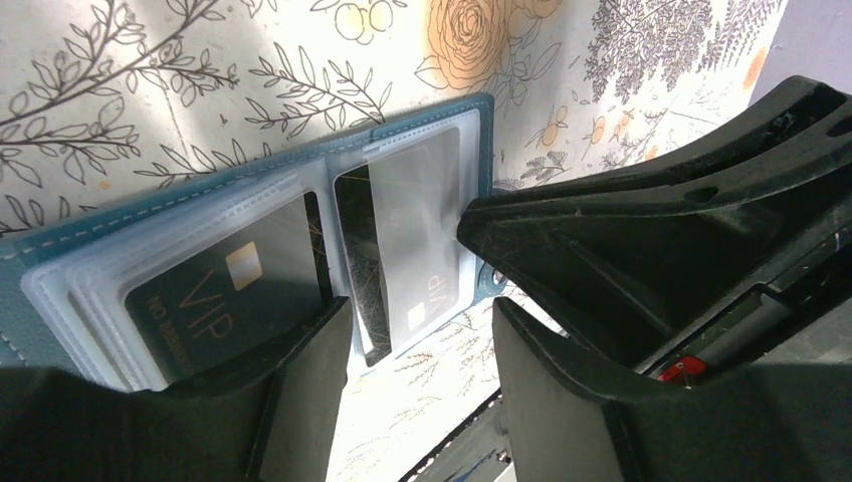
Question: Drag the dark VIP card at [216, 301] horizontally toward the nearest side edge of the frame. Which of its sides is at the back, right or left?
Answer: Right

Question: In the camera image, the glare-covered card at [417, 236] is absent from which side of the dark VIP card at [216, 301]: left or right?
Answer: Left

